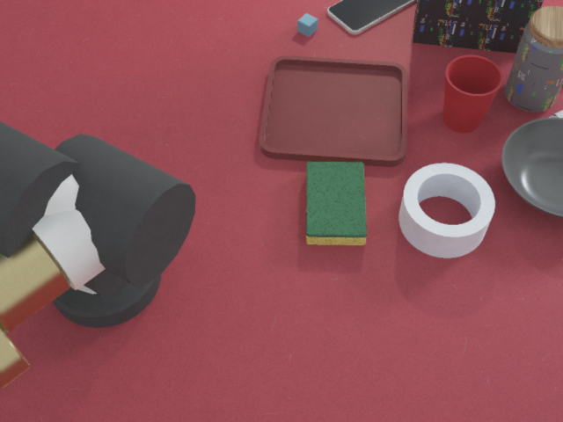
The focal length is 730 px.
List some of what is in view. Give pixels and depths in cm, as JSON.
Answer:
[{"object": "sponge", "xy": [335, 203], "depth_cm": 90.7}, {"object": "cup", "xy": [472, 81], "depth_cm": 98.9}]

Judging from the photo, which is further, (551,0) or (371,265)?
(551,0)

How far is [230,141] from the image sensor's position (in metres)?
1.00

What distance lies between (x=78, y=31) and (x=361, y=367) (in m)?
0.68

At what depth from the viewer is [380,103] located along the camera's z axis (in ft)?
3.37

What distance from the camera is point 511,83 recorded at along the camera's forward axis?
100.3cm

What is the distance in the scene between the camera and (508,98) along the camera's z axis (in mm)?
1023

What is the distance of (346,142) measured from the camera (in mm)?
988

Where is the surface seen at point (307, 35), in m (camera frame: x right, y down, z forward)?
(0.039, -0.266, 1.108)

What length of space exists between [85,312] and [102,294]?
6.0cm

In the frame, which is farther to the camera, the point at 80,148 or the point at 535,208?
the point at 535,208

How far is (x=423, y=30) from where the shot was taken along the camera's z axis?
1076mm

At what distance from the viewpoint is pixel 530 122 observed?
3.133 ft

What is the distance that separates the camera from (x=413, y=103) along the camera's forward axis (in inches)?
40.59

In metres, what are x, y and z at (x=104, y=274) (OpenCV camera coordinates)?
(-0.183, 0.066, 0.753)

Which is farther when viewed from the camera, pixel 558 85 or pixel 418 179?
pixel 558 85

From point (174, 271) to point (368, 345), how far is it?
0.811 feet

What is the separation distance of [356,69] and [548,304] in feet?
1.42
